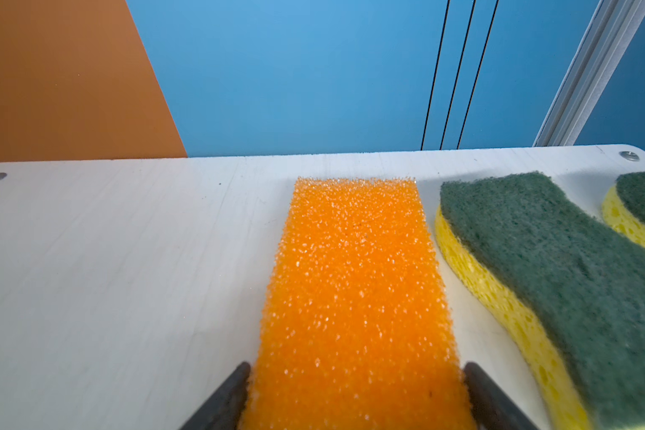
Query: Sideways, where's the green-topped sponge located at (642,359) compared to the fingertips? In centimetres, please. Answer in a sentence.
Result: In the left-right direction, the green-topped sponge located at (642,359) is displaced from the claw by 9.0 centimetres right.
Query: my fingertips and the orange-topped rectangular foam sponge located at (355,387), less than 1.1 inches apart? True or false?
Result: true
